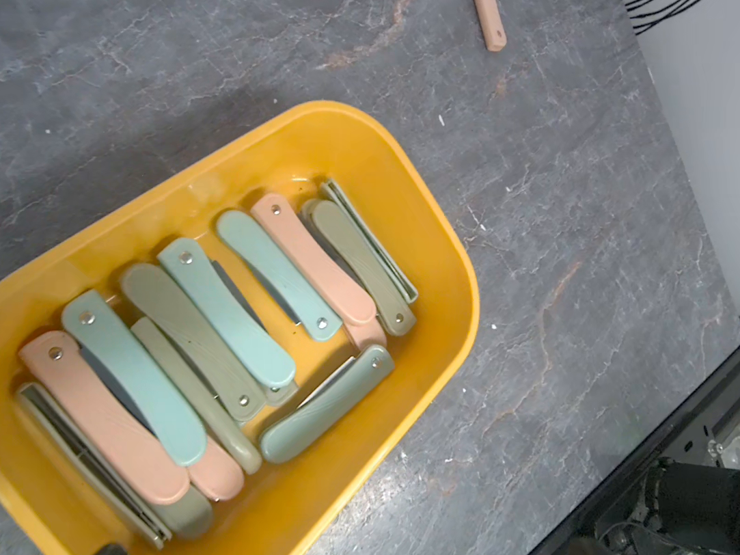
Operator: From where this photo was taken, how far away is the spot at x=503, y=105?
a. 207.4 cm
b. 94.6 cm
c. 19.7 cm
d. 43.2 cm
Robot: d
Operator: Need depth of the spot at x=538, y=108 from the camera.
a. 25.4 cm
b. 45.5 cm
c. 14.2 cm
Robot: b
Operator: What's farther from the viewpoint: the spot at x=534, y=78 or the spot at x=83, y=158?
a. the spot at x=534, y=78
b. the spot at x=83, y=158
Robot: a
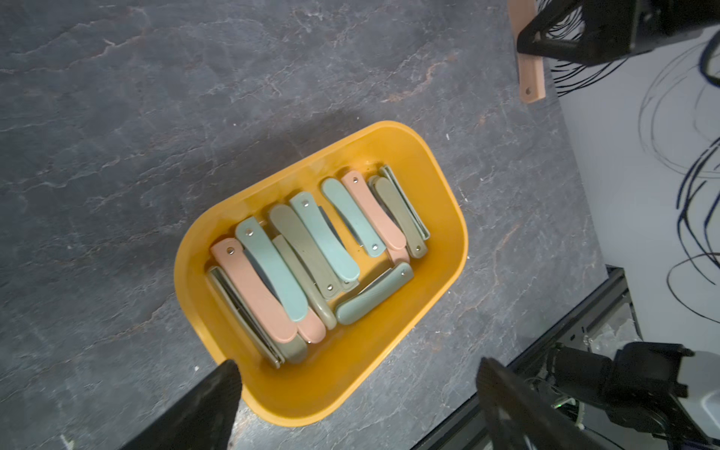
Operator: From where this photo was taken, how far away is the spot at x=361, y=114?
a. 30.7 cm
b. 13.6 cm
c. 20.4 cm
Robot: a
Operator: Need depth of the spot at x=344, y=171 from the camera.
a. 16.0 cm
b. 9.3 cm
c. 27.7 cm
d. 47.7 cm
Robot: c
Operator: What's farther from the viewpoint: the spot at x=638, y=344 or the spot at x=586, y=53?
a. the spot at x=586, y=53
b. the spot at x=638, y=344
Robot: b
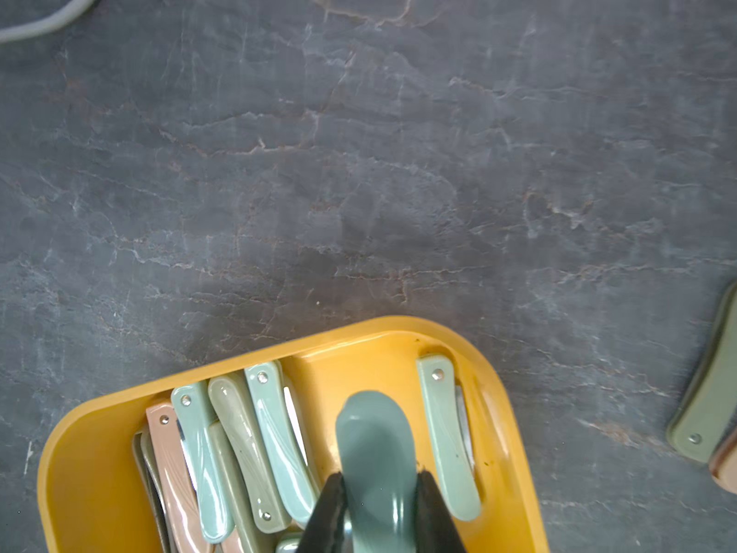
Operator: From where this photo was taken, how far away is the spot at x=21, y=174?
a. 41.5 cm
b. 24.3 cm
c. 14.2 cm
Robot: b
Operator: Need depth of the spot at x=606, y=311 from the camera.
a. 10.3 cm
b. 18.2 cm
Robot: b
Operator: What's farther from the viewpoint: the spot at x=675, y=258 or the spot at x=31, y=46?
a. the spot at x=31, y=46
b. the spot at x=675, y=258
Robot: a
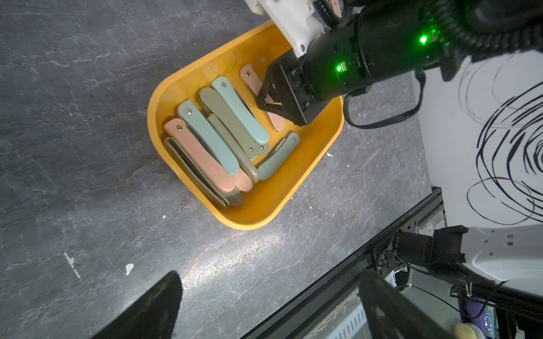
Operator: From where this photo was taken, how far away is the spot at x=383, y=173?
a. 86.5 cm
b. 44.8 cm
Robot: b
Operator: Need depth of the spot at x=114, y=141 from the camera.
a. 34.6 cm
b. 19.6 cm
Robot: b
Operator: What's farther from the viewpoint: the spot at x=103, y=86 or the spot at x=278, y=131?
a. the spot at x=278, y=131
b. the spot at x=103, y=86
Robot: a
